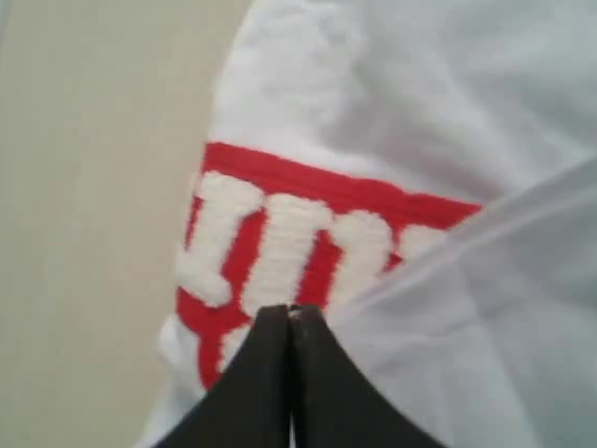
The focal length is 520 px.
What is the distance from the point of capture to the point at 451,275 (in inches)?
5.98

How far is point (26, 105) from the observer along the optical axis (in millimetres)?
296

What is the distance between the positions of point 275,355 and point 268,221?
81mm

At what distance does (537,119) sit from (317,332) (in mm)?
93

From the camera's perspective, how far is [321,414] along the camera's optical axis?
75mm

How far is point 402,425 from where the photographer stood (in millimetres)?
72

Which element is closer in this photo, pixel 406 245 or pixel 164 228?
pixel 406 245

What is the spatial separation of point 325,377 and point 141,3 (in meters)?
0.23

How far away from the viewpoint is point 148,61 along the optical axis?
24.6 centimetres

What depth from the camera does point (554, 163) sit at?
0.475ft

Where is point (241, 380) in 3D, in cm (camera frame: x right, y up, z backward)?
(-0.9, -2.5, -8.4)

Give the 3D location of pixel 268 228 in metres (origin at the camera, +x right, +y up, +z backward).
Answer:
(-0.010, -0.002, -0.170)

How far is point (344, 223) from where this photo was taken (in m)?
0.16

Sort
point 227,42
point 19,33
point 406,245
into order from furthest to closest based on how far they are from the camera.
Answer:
point 19,33 > point 227,42 > point 406,245

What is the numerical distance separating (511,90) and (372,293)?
7.1 cm

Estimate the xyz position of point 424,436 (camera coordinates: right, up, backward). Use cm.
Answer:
(1.6, -2.7, -6.9)

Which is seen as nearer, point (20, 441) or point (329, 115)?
point (329, 115)

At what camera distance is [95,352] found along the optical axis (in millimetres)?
257

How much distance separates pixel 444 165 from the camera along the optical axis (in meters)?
0.16

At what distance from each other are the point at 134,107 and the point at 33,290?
0.390ft

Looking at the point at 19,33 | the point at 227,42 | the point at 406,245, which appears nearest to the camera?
the point at 406,245

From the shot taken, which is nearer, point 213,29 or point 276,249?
point 276,249

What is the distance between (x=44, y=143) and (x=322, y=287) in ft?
0.67
